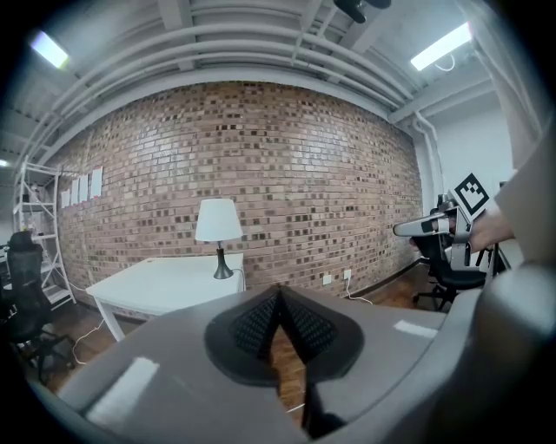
the spot at pixel column 268, row 199/the spot at pixel column 360, row 273 farther from lens	spot at pixel column 360, row 273
viewer distance to the spot at pixel column 346, row 159 (cm)	115.6
closer to camera (the spot at pixel column 163, row 290 vs the spot at pixel column 316, row 256)	spot at pixel column 163, row 290
the spot at pixel column 331, row 236 camera depth (cm)	115.2
the spot at pixel column 380, row 165 camera depth (cm)	128.1
